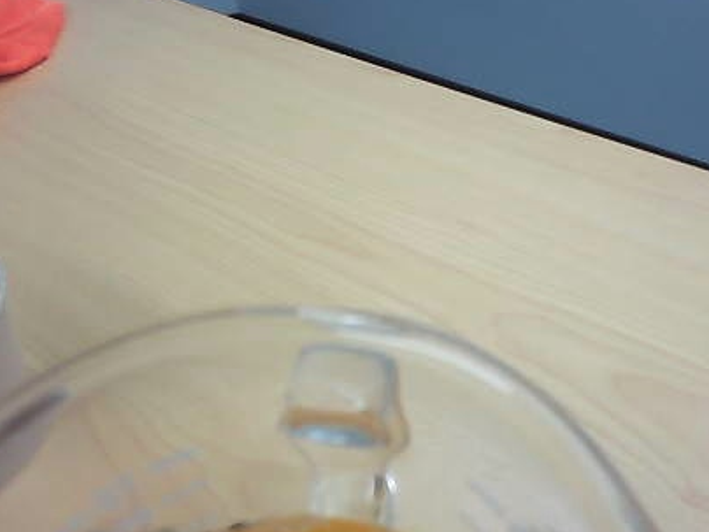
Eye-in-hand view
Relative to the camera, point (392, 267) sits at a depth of 0.439 m.
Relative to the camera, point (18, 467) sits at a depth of 0.348 m.
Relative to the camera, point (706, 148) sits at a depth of 1.647 m.
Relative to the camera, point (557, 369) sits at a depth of 0.373 m.
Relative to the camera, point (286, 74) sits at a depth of 0.629 m.
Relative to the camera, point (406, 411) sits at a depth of 0.356 m.
